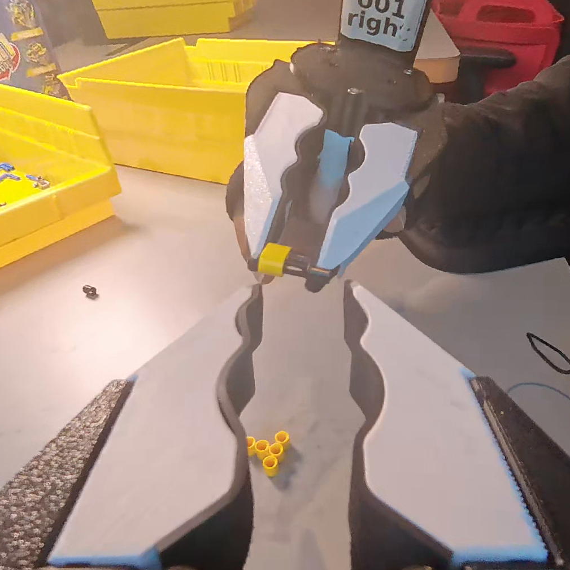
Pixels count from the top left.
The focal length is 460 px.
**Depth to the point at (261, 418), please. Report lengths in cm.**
Approx. 25.8 cm.

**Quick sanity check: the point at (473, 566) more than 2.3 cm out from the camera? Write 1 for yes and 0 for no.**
1

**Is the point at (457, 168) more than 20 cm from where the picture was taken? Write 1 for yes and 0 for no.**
1

